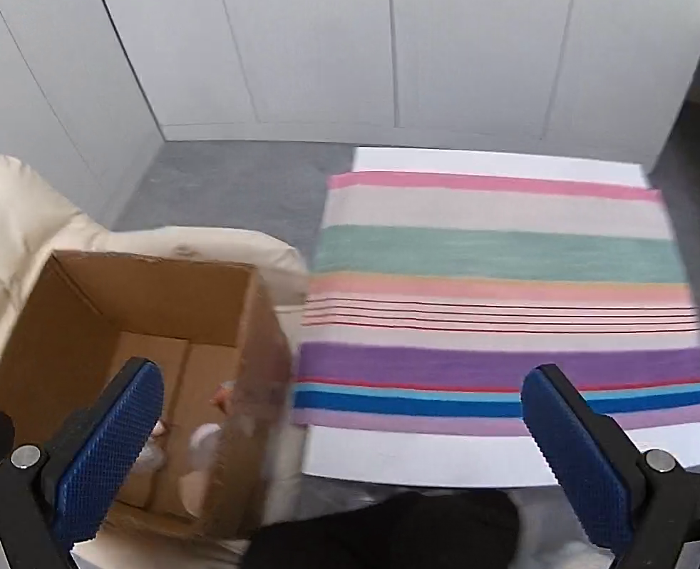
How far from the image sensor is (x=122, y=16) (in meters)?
1.059

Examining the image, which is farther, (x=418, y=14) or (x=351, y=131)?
(x=351, y=131)

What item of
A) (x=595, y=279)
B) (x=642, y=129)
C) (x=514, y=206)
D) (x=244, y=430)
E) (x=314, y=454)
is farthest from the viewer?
(x=642, y=129)

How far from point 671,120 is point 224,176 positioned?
4.845 feet

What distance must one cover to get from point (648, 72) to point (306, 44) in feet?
3.264

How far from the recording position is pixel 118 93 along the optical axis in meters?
1.215

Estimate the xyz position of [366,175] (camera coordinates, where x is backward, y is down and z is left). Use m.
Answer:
(-0.717, -0.182, -0.027)

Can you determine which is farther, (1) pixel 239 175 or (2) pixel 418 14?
(1) pixel 239 175

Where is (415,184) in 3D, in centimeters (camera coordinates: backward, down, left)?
(-69.6, -16.1, -10.6)

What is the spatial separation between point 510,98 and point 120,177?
4.196 feet

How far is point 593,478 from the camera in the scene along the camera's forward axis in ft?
0.253

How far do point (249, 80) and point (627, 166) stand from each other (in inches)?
43.00

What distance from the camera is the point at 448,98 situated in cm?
118.2

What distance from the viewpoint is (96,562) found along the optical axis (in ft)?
1.190

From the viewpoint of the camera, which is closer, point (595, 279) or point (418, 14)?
point (595, 279)

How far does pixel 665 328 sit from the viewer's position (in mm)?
519

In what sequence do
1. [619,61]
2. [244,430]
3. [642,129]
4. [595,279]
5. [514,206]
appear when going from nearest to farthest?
[244,430]
[595,279]
[514,206]
[619,61]
[642,129]

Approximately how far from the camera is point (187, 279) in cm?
47.3

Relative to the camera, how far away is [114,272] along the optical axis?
0.482m

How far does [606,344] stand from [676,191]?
108.8cm

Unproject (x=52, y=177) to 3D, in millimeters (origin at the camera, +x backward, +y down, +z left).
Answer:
(-1013, -284, 844)

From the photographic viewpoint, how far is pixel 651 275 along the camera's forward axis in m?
0.565

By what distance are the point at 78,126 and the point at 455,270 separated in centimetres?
115.7
